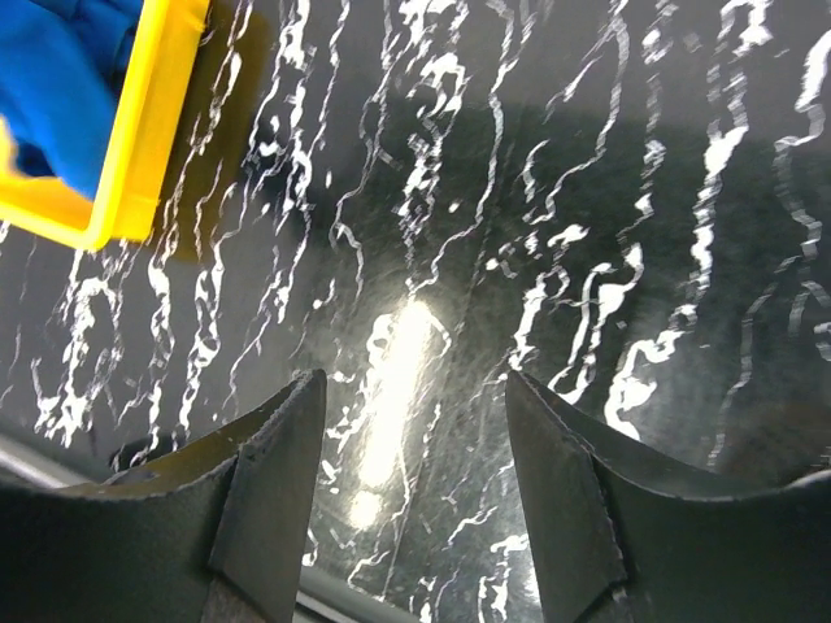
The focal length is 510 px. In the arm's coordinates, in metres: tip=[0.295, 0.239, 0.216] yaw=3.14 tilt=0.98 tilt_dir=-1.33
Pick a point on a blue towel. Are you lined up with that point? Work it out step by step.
Blue towel: pixel (65, 48)
Where the gripper would land if lowered vertically: (520, 364)
Error right in the image ≈ -0.315 m
Error up in the image ≈ 0.235 m
Image right, in the arm's axes = (cos(yaw), sin(yaw)) = (cos(3.14), sin(3.14)) = (-1.000, 0.002)
Image up, in the arm's axes = (-sin(yaw), cos(yaw)) = (-0.002, -1.000)
Move = error right × image right + error up × image up = -0.315 × (-1.000, 0.002) + 0.235 × (-0.002, -1.000) = (0.315, -0.236) m
Target = tip + move = (0.295, 0.239) + (0.315, -0.236) = (0.610, 0.003) m
Length of the move = √(0.315² + (-0.236)²) = 0.394 m
Lined up (within 0.02 m)? 0.394 ≥ 0.02, so no
